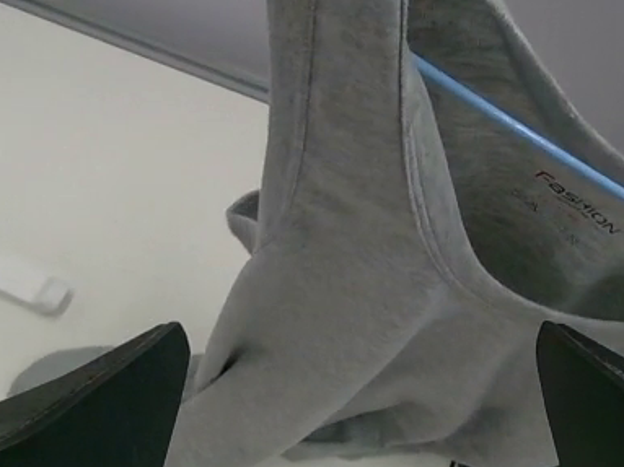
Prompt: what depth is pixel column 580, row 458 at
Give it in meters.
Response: It's roughly 0.12 m from the lens.

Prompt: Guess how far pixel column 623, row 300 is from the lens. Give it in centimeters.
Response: Somewhere near 24 cm.

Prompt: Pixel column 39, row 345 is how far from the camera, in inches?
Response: 23 in from the camera.

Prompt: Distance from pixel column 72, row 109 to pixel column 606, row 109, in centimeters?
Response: Looks like 54 cm.

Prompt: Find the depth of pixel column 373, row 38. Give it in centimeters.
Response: It's about 15 cm away.

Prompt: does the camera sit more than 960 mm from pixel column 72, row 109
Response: No.

